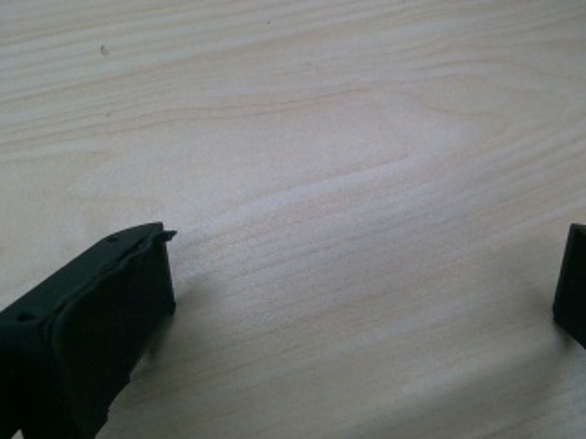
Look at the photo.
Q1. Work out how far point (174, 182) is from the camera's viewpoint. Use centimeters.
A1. Approx. 11.7 centimeters.

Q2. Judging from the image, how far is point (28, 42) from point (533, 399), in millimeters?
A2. Approx. 189 millimeters.

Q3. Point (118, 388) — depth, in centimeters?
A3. Approx. 7.2 centimeters.

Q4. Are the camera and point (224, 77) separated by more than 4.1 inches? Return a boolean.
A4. True

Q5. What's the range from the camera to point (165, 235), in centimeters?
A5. Approx. 8.8 centimeters.

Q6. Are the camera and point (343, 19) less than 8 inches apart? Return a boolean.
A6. True

